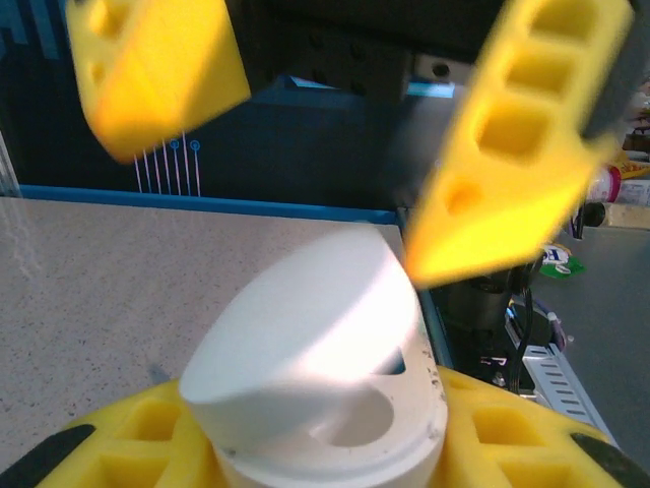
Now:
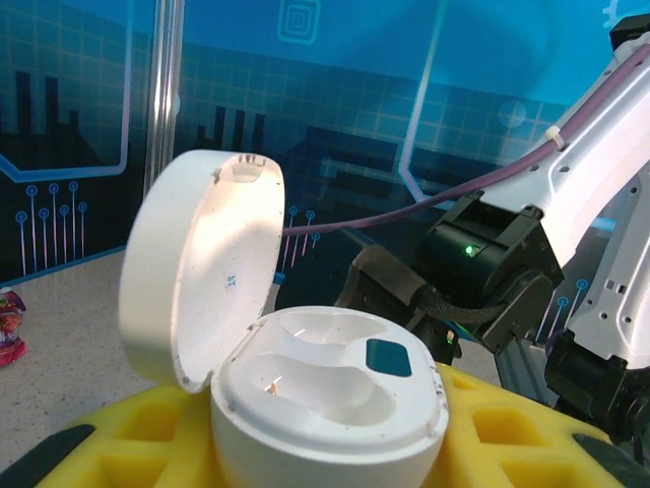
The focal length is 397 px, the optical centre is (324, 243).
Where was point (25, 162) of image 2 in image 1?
out of view
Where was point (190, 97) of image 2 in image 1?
out of view
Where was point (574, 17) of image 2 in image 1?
out of view
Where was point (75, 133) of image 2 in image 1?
out of view
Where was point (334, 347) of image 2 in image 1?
moved
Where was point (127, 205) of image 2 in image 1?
out of view
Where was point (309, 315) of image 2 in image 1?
moved
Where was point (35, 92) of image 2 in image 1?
out of view
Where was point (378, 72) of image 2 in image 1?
out of view
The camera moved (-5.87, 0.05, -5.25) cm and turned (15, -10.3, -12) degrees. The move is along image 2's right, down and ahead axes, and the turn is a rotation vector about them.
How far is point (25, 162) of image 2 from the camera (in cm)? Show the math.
Match in image 1: out of view, so can't triangulate
Depth ≈ 58.6 cm
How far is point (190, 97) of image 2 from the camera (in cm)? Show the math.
Match in image 1: out of view, so can't triangulate
Depth ≈ 79.7 cm
